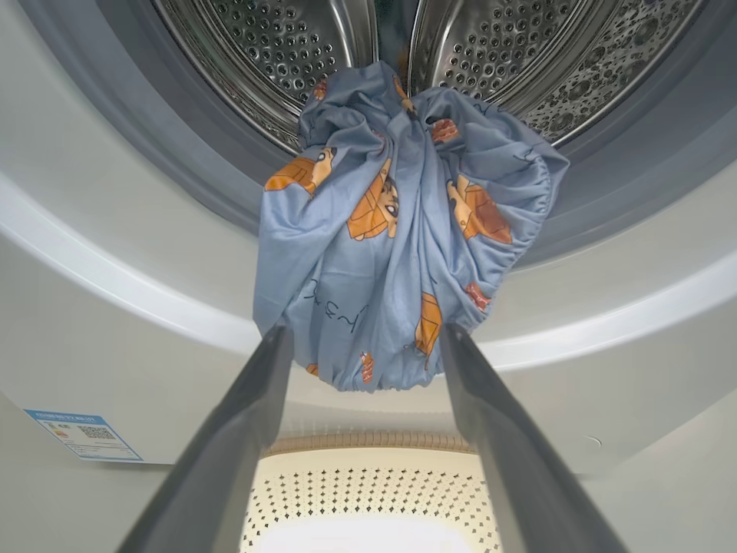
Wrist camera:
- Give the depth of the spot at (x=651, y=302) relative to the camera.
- 10 inches
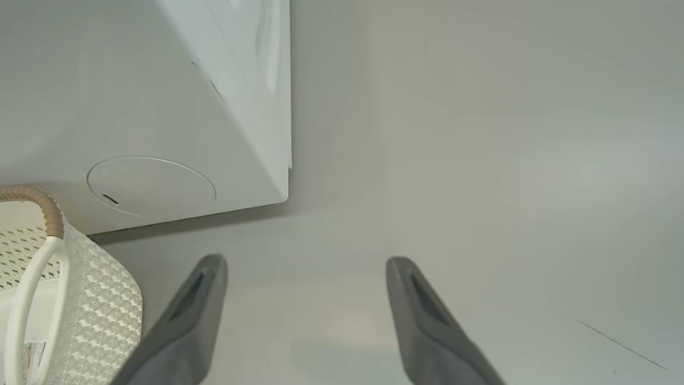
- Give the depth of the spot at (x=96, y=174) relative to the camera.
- 13 inches
